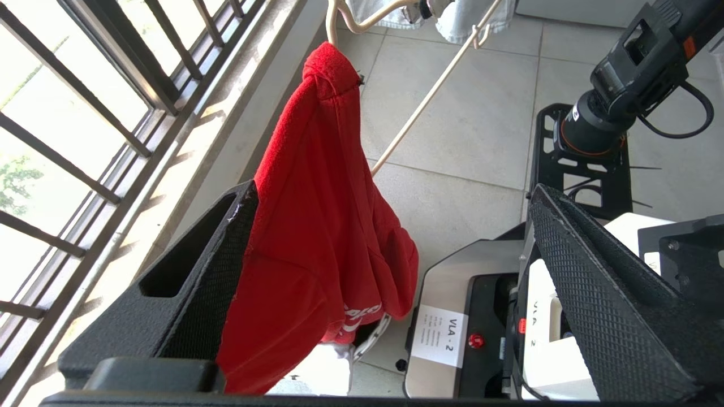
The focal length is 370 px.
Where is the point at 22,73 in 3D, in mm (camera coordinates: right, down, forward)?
(-599, -236, 644)

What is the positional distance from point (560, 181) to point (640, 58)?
0.202 metres

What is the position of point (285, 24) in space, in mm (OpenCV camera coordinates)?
(-248, -594, 1181)

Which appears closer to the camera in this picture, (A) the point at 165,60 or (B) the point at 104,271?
(B) the point at 104,271

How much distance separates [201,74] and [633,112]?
3.176 ft

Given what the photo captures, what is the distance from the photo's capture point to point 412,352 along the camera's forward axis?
71.9cm

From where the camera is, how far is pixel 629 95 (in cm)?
48.6

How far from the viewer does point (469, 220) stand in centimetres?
110.4

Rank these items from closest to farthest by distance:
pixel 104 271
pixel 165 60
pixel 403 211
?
pixel 104 271 → pixel 165 60 → pixel 403 211

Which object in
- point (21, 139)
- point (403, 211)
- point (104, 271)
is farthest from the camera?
point (403, 211)

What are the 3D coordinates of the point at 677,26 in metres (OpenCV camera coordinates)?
(0.353, -0.203, 0.409)

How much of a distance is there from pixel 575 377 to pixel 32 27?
998 millimetres

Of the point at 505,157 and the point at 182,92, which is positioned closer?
the point at 182,92

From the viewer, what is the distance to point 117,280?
0.790 metres

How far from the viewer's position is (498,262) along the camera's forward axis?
2.542ft

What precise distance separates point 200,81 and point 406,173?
2.144ft

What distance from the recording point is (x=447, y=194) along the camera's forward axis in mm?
1147

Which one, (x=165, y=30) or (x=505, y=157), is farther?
(x=505, y=157)

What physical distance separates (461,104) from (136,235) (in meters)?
1.075

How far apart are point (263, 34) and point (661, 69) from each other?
1.047 m

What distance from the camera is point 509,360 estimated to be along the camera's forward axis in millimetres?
569

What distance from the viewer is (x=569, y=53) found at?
4.524ft

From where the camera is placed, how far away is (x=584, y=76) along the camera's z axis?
1328 mm
